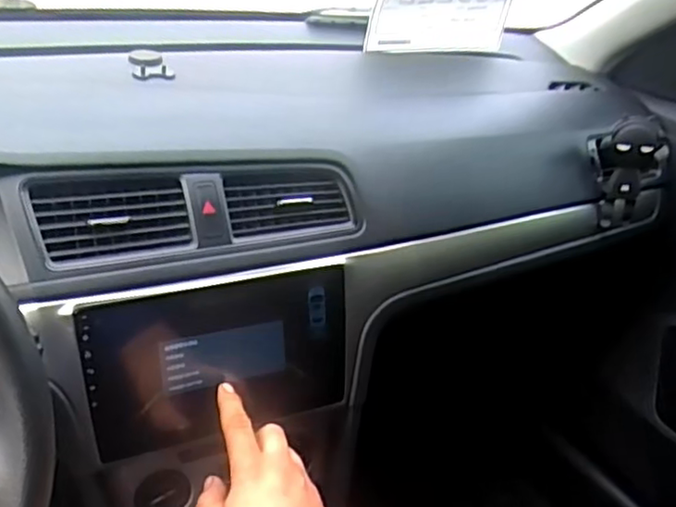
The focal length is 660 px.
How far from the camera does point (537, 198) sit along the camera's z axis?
0.780 m

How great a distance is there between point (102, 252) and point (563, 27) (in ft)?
2.663

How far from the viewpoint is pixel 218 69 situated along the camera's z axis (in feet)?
2.380

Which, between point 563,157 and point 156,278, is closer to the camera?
point 156,278

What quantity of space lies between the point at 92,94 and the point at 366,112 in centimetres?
28.8

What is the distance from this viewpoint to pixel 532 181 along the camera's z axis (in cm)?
77.3

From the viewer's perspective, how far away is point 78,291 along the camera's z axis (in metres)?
0.531

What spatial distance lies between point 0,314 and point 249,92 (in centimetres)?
42.0

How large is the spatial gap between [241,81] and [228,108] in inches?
2.85

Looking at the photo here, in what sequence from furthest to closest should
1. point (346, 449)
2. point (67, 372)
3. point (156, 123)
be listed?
point (346, 449)
point (156, 123)
point (67, 372)

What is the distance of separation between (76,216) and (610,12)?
0.786 m

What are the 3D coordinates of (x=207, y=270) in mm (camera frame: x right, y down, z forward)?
(-117, 15, 583)

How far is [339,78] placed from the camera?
795 mm

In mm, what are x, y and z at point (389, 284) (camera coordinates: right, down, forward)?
(51, 31, 656)

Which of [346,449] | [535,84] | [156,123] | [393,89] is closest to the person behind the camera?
[156,123]

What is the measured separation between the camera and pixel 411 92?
0.805 metres

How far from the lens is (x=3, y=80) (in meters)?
0.603

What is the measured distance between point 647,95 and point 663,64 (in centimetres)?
4.9

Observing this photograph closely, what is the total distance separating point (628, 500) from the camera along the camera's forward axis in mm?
988

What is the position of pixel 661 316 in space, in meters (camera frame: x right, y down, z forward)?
(0.462, 0.091, 0.951)

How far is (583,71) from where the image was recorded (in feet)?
3.320

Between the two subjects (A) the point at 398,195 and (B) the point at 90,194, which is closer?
(B) the point at 90,194

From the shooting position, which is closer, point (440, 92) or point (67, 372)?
point (67, 372)
